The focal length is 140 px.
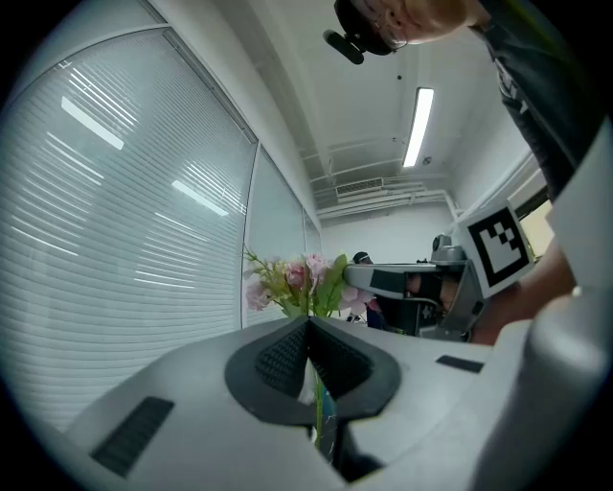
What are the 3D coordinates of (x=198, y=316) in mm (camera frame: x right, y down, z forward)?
(-402, 267, 434)

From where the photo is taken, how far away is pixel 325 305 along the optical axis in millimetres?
166

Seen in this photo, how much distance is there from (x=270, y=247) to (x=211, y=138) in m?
0.778

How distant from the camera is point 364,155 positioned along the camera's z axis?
2.430 m

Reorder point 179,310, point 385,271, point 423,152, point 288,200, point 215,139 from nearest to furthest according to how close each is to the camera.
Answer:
point 385,271, point 179,310, point 215,139, point 288,200, point 423,152

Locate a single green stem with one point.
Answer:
(319, 410)

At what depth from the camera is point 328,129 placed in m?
1.977

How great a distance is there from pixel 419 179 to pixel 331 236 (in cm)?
238.9

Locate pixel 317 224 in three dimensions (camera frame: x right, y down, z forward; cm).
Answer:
(22.2, -42.1, 292.2)

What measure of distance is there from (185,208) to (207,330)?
1.569 feet

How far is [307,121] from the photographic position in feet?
5.755

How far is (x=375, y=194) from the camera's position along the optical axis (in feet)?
8.703

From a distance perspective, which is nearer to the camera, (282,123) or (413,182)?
(282,123)

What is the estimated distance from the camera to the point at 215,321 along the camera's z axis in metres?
0.498

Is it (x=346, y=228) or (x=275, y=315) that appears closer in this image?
(x=275, y=315)

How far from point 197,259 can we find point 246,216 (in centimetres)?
39.8

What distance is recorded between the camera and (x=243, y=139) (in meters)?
0.869

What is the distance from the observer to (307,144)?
228.4cm
